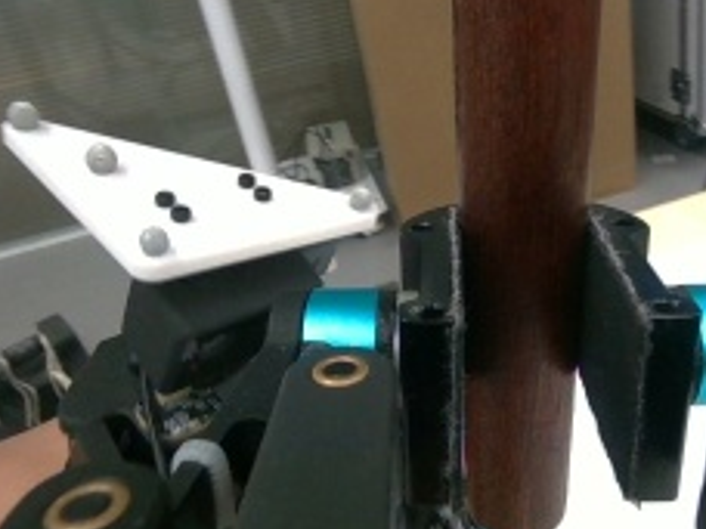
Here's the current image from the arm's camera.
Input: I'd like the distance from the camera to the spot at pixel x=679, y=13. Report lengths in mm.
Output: about 1905 mm
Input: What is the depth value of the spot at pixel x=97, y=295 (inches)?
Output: about 84.8 in
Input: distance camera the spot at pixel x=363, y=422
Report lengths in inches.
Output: about 2.5 in
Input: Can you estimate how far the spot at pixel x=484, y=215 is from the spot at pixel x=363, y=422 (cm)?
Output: about 3.7 cm
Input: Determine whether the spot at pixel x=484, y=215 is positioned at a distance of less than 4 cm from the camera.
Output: no
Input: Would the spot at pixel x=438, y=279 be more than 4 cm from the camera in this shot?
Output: yes
